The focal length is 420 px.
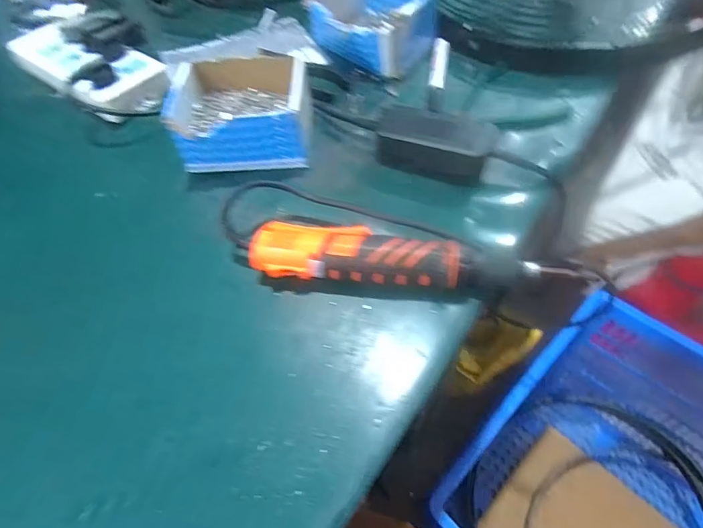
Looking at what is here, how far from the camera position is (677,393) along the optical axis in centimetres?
79.6

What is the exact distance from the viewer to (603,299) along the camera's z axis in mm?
766

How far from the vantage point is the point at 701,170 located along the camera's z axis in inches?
24.92

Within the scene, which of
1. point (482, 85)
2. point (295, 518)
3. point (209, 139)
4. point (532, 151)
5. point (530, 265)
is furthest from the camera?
point (482, 85)

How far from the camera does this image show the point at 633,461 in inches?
37.89

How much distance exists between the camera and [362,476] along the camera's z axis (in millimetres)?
305

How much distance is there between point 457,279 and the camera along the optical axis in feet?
1.133

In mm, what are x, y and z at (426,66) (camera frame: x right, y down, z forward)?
(97, -254, 545)

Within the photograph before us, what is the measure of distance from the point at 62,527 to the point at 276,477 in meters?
0.158

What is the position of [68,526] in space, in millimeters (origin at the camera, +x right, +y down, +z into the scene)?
(-204, 190, 307)

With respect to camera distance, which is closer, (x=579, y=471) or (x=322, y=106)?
(x=322, y=106)

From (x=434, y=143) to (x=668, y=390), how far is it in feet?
2.388

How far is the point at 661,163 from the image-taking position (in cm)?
65.7

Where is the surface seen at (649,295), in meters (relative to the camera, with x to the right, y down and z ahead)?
(0.678, 0.072, 0.968)

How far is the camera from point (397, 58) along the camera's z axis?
52.5 centimetres

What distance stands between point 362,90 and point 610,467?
0.992m

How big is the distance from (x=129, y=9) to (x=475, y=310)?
710mm

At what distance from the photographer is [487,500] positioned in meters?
0.929

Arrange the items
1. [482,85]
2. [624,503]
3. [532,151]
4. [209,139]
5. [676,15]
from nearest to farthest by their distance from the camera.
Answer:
1. [209,139]
2. [532,151]
3. [482,85]
4. [676,15]
5. [624,503]

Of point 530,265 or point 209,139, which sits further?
point 209,139

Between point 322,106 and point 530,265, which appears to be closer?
point 530,265

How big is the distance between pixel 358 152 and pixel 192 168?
18.1 centimetres

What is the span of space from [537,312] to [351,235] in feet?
1.868
